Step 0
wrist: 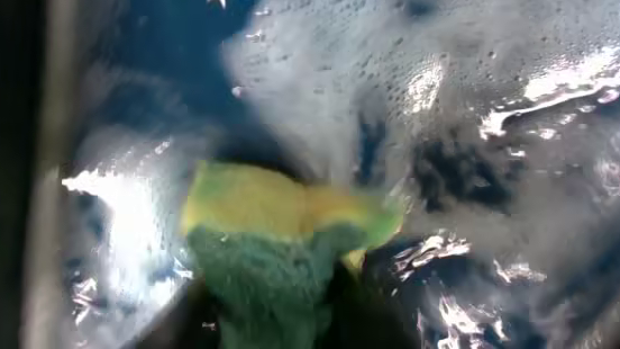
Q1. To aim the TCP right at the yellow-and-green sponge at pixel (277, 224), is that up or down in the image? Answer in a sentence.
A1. As shown by the wrist cam, the gripper reaches the yellow-and-green sponge at pixel (277, 224) in aim by moving up.

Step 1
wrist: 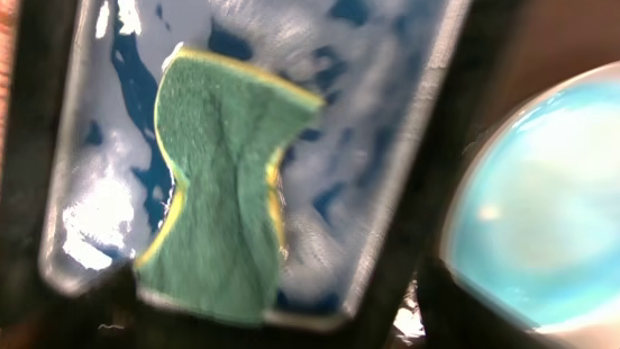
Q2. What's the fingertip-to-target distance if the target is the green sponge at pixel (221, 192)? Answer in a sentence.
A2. Right now, the green sponge at pixel (221, 192) is 2.8 inches from the gripper tips.

